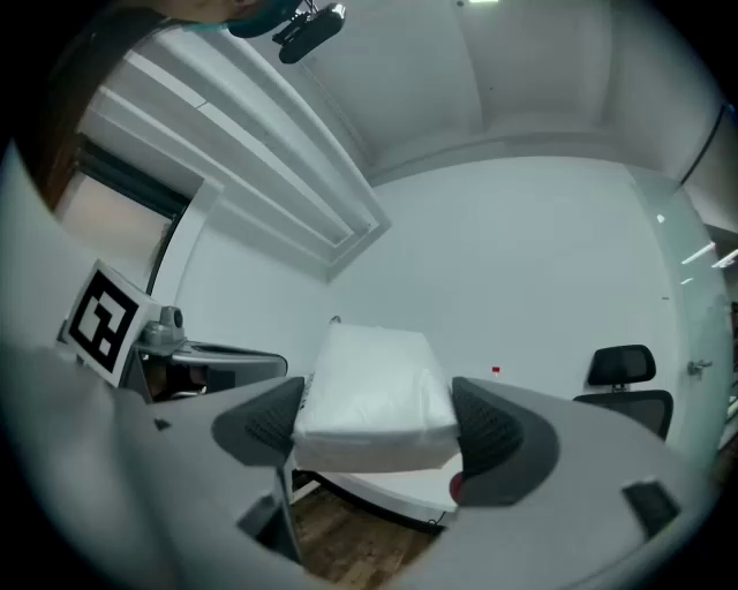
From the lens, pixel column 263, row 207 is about 941 millimetres away.
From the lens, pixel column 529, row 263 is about 717 millimetres away.
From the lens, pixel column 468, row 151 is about 1249 millimetres away.
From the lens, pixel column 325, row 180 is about 905 millimetres away.
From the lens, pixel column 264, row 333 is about 898 millimetres away.
